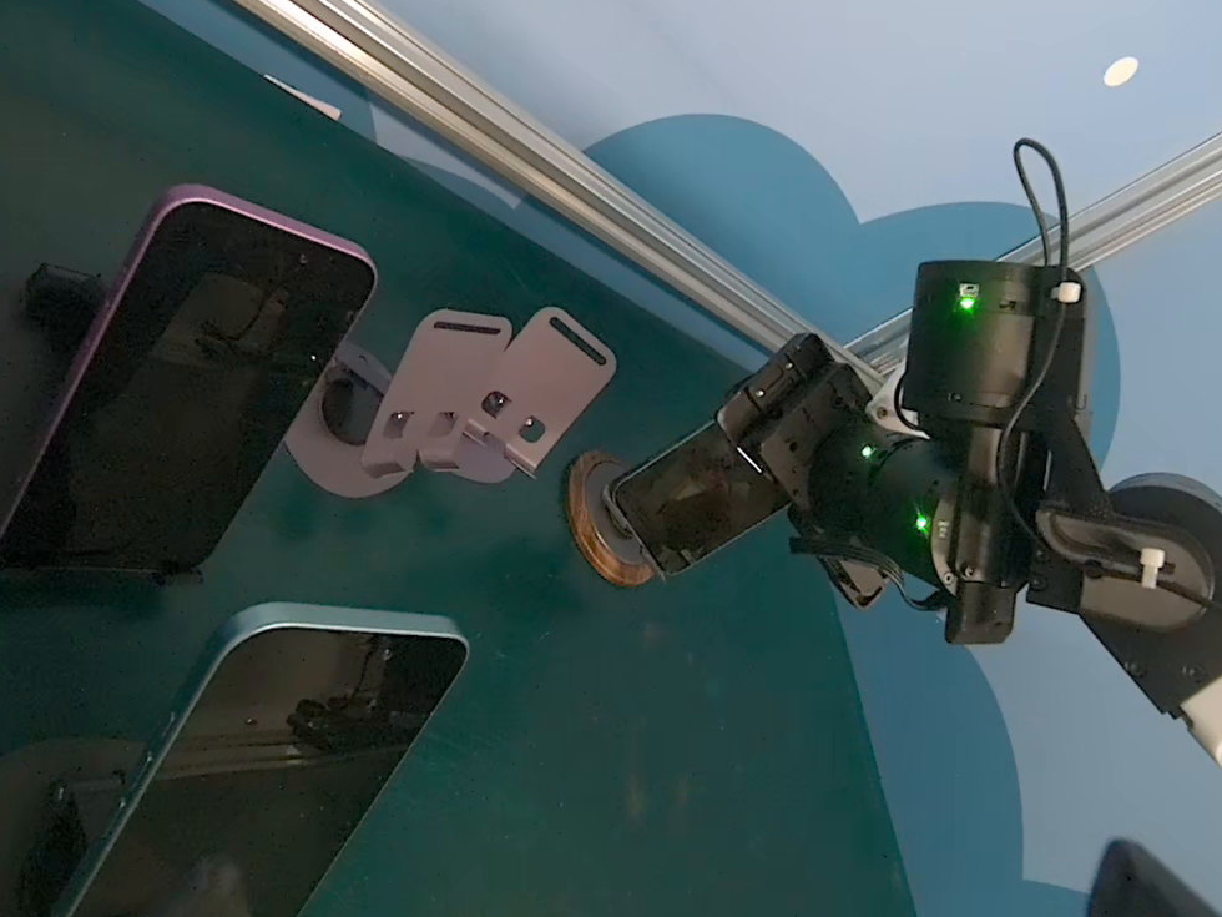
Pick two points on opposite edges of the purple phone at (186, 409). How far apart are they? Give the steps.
Real size ≈ 6.9 cm
Opposite edges: (80, 349), (270, 457)
Apparent size = sqrt((270 - 80)^2 + (457 - 349)^2) = 219 px
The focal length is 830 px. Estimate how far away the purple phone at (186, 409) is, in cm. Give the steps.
Depth = focal length * real size / apparent size = 830 * 6.9 / 219 = 26.2 cm
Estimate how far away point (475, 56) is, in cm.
51.7
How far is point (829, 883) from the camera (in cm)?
60.5
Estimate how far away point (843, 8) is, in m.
0.53
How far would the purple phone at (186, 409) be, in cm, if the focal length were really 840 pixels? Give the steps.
Depth = focal length * real size / apparent size = 840 * 6.9 / 219 = 26.5 cm
